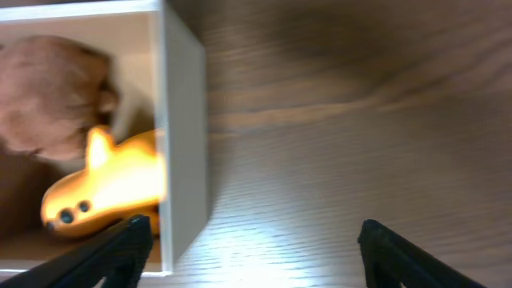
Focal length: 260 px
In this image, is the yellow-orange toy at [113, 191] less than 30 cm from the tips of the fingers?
Yep.
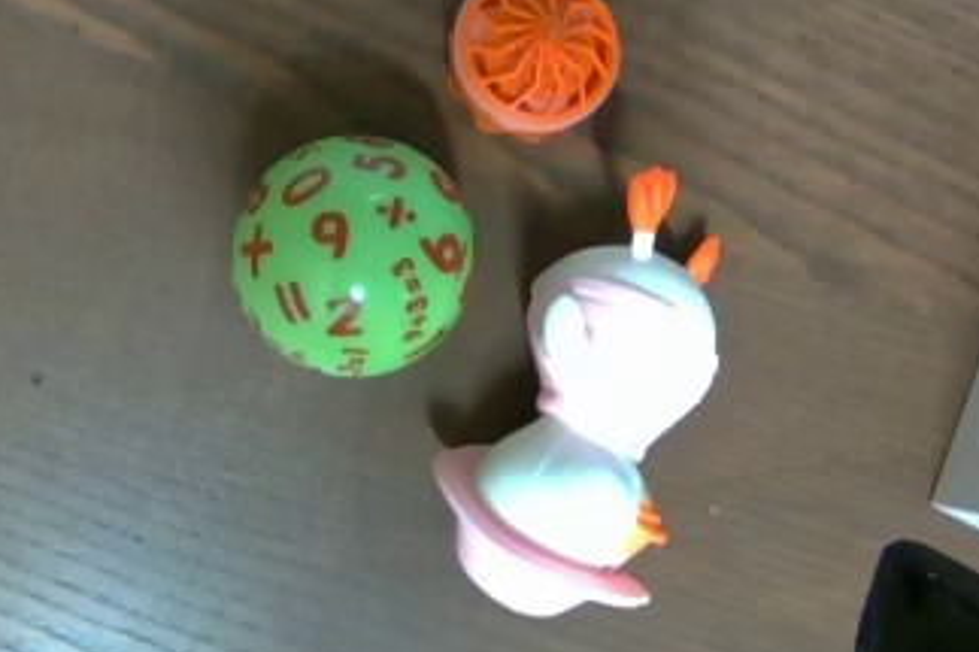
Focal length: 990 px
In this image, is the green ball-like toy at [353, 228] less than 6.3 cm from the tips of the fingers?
Nope.
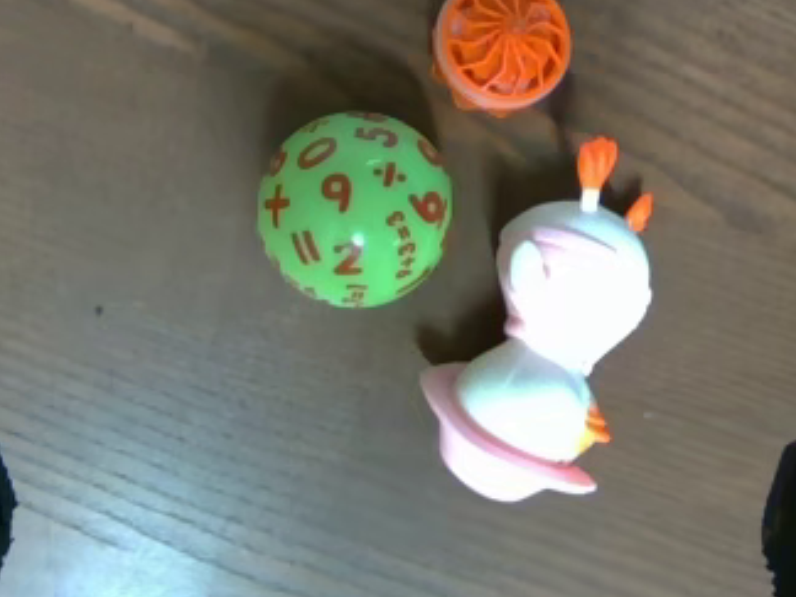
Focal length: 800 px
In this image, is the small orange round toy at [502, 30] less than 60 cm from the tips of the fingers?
Yep.
